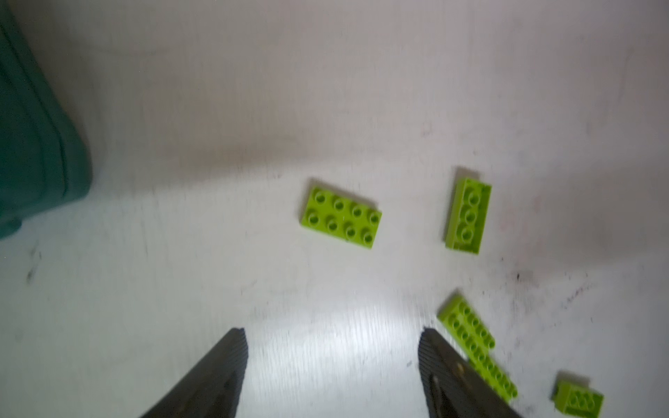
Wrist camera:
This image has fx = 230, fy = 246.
Along the direction of approach, how far does the green brick at [347, 219] lie ahead of the tips (inches)? Tell me briefly.
Answer:
About 4.0 in, forward only.
Does the hand's line of travel pass the green brick at [347, 219] at a distance of 0.9 in or less? Yes or no?
Answer:
Yes
